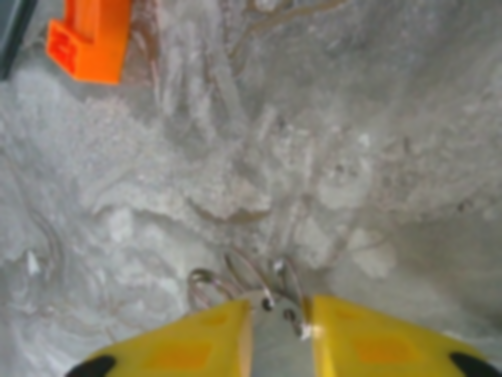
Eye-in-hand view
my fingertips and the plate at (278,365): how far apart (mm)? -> 32
